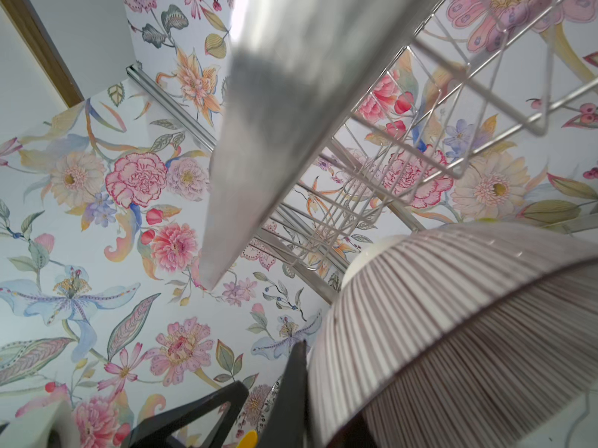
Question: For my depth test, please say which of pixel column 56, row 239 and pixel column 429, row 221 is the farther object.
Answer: pixel column 56, row 239

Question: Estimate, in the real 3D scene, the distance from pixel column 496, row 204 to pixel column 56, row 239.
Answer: 38.3 inches

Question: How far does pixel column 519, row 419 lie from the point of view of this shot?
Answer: 4.0 inches

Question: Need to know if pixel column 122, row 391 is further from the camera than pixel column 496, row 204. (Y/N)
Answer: Y

